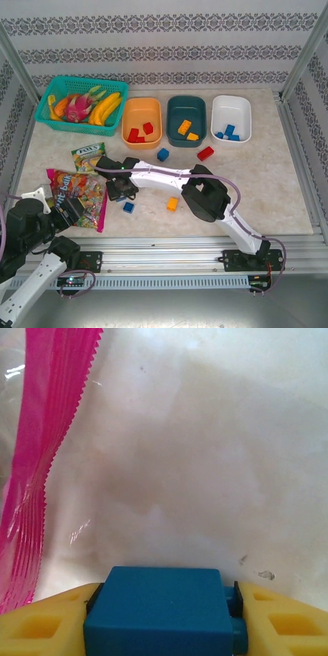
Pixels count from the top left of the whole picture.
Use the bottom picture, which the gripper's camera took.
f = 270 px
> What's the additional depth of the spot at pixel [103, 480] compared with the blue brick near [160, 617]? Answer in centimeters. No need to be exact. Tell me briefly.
by 3 centimetres
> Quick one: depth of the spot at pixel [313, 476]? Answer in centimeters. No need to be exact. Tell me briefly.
The camera is 8 centimetres from the spot at pixel [313, 476].
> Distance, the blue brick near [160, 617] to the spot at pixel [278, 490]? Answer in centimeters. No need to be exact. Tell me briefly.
Roughly 5 centimetres in a straight line.
